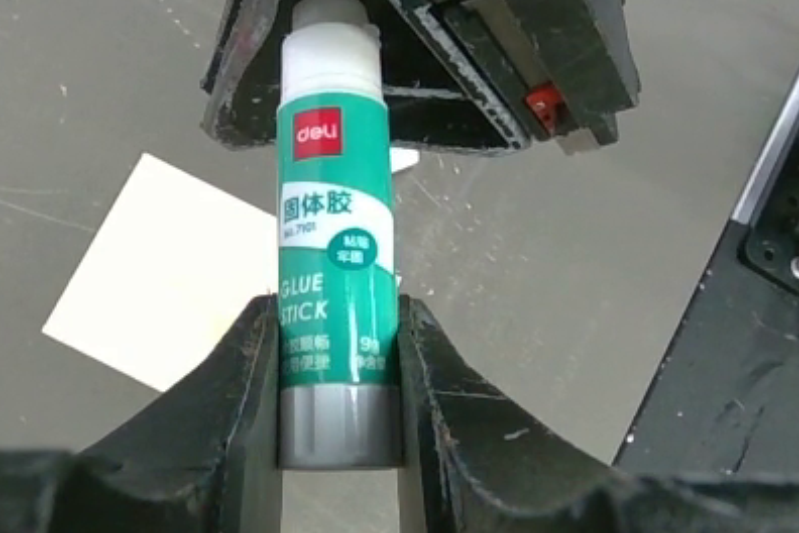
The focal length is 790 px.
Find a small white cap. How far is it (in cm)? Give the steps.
Location: (333, 47)
Opposite edges: (284, 48), (379, 46)
Span in the image = sqrt((379 - 284)^2 + (48 - 46)^2) = 95 px
True span ≈ 1.7 cm
Distance = focal length * true span / span in the image = 790 * 1.7 / 95 = 14.1 cm
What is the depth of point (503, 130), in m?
0.15
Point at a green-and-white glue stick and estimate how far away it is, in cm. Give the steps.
Location: (337, 285)
Opposite edges: (280, 232), (393, 230)
Span in the image = sqrt((393 - 280)^2 + (232 - 230)^2) = 113 px
True span ≈ 1.9 cm
Distance = focal length * true span / span in the image = 790 * 1.9 / 113 = 13.3 cm
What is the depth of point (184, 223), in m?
0.44
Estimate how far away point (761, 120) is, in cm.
50.3
